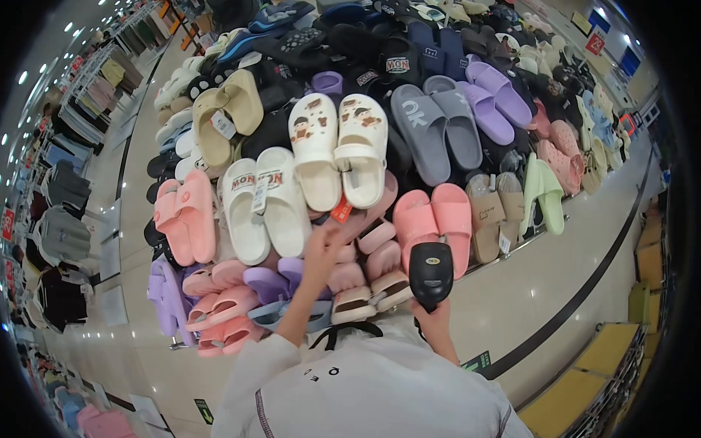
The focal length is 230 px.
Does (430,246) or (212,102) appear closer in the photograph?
(430,246)

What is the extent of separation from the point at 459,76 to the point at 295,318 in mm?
771

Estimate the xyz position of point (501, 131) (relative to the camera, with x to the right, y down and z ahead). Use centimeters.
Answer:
(43.0, -24.3, 50.6)

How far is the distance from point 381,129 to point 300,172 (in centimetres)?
20.0

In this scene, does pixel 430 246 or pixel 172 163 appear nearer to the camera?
pixel 430 246

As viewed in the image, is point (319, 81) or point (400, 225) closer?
point (400, 225)

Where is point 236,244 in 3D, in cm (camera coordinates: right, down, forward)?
(-27.0, 6.0, 49.2)

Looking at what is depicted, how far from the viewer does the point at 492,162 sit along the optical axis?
0.553m

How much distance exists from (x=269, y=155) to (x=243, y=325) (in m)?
0.429

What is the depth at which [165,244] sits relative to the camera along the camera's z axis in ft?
1.709

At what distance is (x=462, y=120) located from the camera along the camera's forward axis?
1.787ft

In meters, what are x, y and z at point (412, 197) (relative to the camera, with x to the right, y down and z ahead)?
(0.157, -0.054, 0.567)

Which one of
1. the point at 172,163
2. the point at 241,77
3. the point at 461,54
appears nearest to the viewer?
the point at 241,77

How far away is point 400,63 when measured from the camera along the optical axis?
512mm

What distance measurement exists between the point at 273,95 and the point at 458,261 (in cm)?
62.7

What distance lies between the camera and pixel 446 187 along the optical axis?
1.744 ft

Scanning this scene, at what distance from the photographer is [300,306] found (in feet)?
1.158

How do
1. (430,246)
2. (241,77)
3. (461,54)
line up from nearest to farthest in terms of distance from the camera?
(430,246) → (241,77) → (461,54)

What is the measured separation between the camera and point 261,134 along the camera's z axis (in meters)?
0.589

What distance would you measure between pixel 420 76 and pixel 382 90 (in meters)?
0.120

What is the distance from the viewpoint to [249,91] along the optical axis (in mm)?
465

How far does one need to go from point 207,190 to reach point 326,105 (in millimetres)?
356

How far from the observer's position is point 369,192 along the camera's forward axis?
491 mm
